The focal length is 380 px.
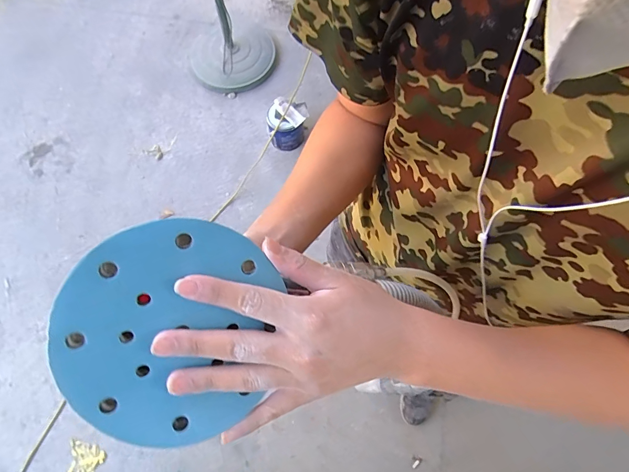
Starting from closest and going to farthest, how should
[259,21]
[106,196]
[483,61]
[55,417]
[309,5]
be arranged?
[483,61] < [309,5] < [55,417] < [106,196] < [259,21]

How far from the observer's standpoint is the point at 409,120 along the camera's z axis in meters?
0.309

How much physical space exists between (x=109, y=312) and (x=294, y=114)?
136.2 centimetres

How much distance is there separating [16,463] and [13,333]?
429 mm

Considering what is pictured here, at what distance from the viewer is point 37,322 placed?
1.373m

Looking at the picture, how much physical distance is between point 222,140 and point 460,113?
150.1cm

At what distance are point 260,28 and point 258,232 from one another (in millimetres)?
1738

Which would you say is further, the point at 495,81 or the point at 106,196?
the point at 106,196

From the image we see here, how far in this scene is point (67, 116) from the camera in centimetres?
163.6

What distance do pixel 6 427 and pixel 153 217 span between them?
2.837 ft

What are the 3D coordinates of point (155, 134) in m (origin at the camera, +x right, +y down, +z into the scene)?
(-0.685, -0.435, 1.625)

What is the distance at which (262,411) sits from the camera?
26.6cm

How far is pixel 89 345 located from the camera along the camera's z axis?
22.7cm

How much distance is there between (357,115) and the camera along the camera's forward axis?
431mm

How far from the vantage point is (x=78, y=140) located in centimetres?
159.5

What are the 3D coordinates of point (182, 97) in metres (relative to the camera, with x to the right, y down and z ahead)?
(-0.589, -0.615, 1.691)

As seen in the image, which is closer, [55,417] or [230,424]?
[230,424]

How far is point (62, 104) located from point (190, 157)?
631 mm

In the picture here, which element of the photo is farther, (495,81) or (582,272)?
(582,272)

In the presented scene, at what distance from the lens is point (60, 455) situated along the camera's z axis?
4.015ft

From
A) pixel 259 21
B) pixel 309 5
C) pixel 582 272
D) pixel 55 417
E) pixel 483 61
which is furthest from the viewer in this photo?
pixel 259 21

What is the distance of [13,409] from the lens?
1263 millimetres

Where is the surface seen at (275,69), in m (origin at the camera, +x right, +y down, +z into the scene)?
(-0.179, -0.765, 1.747)
